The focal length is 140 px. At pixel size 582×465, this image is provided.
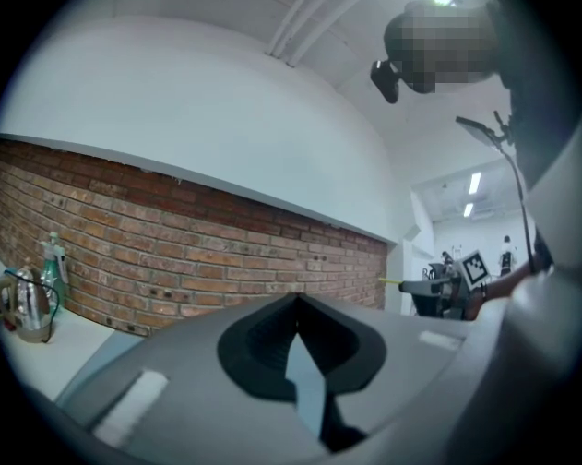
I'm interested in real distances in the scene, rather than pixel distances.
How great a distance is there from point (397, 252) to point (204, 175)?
1768 mm

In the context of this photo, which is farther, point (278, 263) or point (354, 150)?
point (354, 150)

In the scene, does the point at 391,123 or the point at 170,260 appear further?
the point at 391,123

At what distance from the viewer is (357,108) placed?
4.483ft

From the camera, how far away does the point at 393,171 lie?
153.9 cm

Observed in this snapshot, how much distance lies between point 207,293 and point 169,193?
1.427ft

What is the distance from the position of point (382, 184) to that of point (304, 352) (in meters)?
1.52

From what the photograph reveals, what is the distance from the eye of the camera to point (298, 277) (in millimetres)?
738

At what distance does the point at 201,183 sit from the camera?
1.569ft

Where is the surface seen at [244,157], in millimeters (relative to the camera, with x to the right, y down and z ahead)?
(-185, -299, 503)

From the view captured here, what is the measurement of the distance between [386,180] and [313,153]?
3.841ft

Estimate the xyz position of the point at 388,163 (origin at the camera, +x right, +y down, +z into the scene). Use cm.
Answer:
(132.6, -93.1, 154.5)

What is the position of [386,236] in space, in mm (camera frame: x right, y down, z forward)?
(867, 42, 1118)

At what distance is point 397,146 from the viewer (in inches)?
59.73

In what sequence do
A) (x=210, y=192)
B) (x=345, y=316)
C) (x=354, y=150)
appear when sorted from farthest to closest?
(x=354, y=150), (x=210, y=192), (x=345, y=316)

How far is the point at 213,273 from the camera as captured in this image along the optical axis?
1.710 feet

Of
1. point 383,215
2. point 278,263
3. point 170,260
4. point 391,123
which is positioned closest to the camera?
point 170,260

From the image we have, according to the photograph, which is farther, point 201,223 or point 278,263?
point 278,263

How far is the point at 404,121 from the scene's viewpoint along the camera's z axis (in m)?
1.37

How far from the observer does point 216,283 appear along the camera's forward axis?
521 millimetres

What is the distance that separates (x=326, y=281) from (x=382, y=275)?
884 millimetres

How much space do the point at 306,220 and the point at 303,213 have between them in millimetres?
108

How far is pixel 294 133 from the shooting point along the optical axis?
26.15 inches
